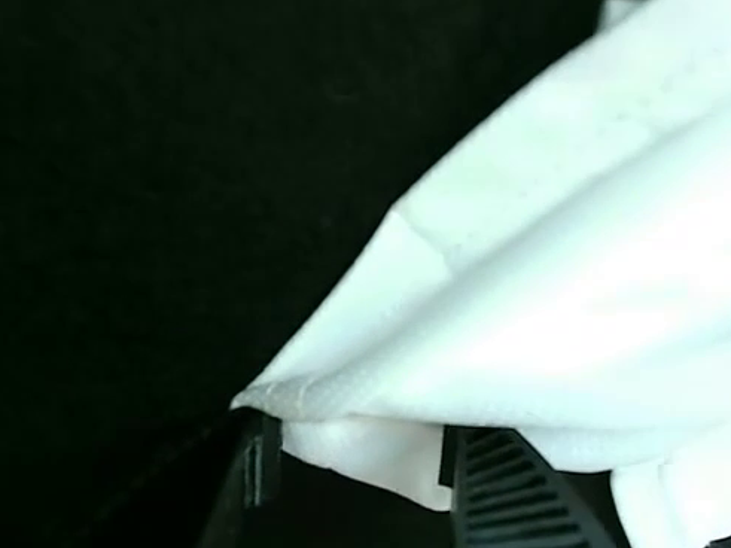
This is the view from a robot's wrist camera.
[INFO] point <9, 155> z distance from camera (millimeters): 94
[INFO] larger camera distance point <188, 116> or point <122, 437>: point <122, 437>
[INFO] point <76, 416> depth estimate (millimeters): 117
[INFO] estimated depth of point <100, 262> (millimeters): 104
[INFO] d(point <100, 262>, point <188, 116>) (millimeters): 28
[INFO] depth reading for point <84, 247> (millimeters): 103
